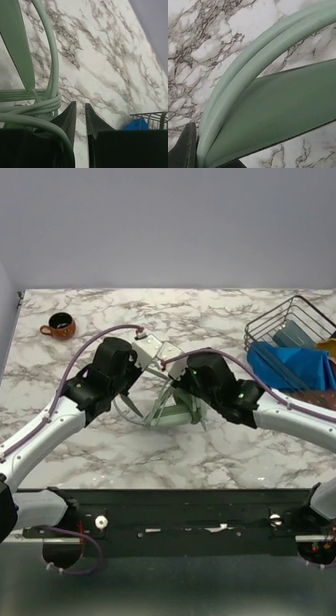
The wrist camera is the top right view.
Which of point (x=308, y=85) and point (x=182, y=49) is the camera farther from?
That's point (x=182, y=49).

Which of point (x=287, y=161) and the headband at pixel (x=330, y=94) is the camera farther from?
That's point (x=287, y=161).

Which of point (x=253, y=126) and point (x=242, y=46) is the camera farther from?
That's point (x=242, y=46).

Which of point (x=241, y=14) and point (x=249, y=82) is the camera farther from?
That's point (x=241, y=14).

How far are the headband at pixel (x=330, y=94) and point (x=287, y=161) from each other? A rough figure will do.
It comes to 21cm.

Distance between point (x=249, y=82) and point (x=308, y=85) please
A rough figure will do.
About 2cm apart.

